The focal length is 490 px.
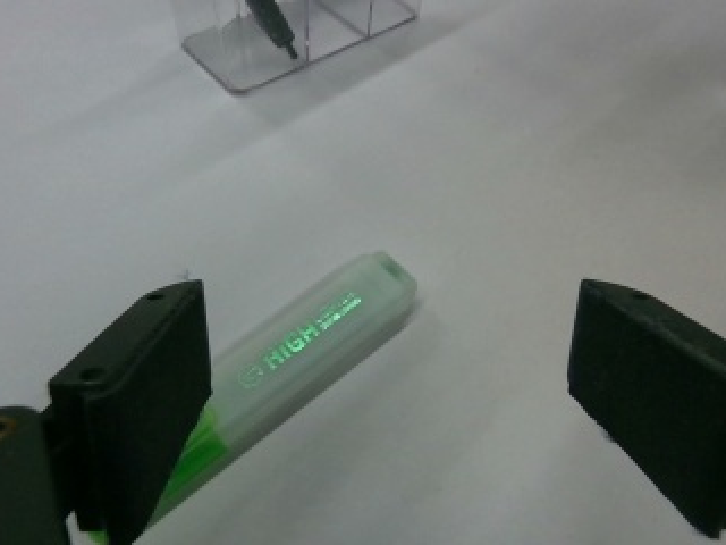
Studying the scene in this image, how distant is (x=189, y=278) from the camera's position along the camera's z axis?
179 mm

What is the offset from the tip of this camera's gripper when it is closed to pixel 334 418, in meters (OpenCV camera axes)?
(-0.016, 0.038, 0.040)

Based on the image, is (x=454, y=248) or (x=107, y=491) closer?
(x=107, y=491)

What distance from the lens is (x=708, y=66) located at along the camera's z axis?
10.97 inches

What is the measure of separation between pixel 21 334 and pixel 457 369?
14.7 cm

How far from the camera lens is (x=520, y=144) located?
0.232 m

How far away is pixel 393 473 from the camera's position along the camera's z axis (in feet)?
0.480

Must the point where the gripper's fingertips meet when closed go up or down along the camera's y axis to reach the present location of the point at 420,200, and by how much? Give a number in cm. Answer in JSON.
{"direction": "up", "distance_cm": 3.8}

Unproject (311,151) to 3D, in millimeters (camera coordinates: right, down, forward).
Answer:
(-23, -54, 219)

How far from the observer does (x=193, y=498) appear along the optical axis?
0.138 metres

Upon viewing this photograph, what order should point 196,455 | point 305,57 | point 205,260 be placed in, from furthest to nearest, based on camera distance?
point 305,57 > point 205,260 > point 196,455

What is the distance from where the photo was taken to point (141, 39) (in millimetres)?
257

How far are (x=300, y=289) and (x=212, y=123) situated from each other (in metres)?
0.099

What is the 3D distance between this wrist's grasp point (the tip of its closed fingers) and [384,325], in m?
0.053

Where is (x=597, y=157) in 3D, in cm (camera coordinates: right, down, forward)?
(10.9, -5.3, 23.1)

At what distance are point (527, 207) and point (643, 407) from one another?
14.8 centimetres

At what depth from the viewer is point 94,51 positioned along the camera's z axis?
24.9cm

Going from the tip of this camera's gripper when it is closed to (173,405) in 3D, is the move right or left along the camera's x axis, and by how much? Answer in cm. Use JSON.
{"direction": "left", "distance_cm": 3.7}

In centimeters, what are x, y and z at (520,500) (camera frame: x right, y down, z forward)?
(4.6, 6.7, 14.5)

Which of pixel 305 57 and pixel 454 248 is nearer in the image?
pixel 454 248

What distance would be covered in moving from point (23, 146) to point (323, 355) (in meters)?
0.166

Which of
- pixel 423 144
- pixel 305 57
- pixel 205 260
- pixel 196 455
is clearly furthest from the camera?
pixel 305 57

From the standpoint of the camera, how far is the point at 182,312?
83mm

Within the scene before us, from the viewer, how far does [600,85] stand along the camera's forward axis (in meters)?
0.262

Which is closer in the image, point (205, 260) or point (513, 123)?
point (205, 260)

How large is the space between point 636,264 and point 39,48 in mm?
300

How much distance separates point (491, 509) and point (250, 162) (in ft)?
0.528
